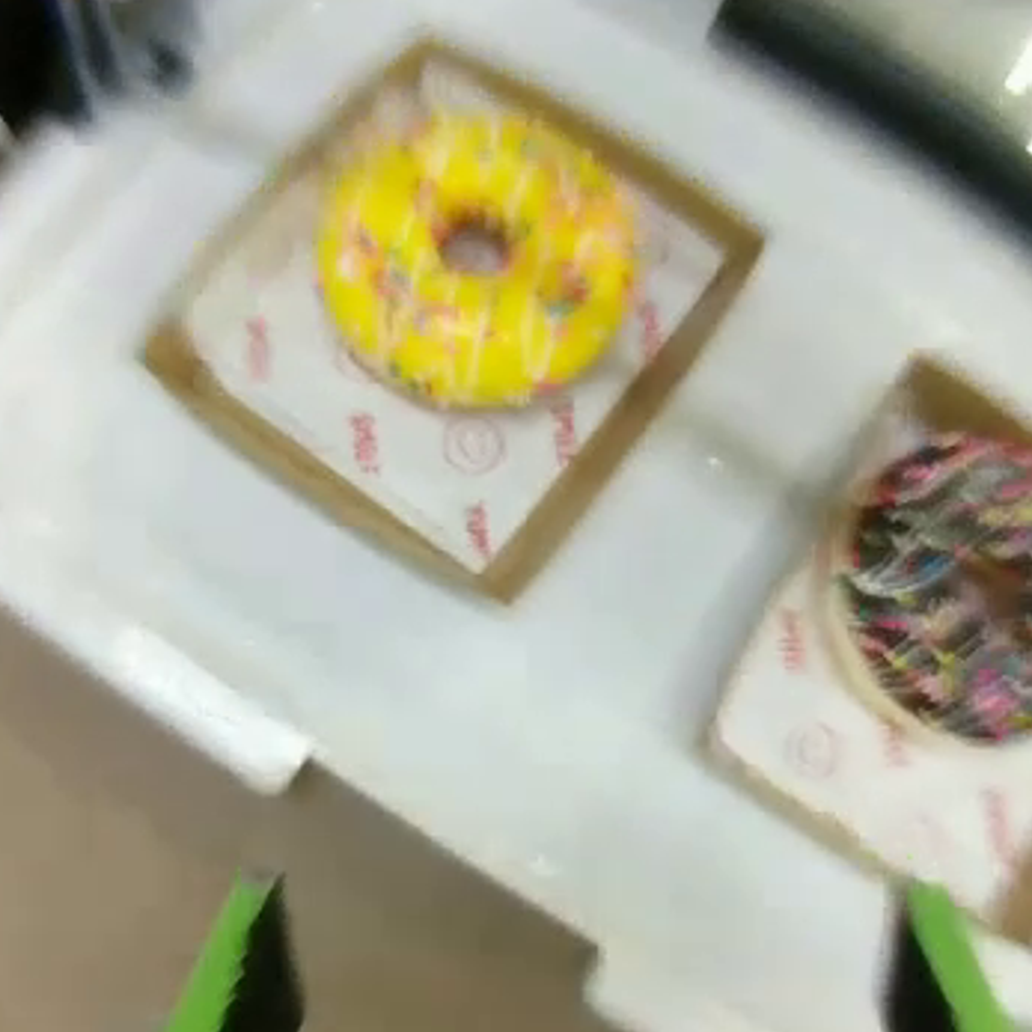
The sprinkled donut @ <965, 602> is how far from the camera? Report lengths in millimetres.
approximately 292 millimetres

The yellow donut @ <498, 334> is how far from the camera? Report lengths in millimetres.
approximately 296 millimetres

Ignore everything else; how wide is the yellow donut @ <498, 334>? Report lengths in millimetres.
approximately 92 millimetres

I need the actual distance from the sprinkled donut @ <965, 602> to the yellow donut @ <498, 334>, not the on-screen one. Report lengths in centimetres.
approximately 15.3 centimetres

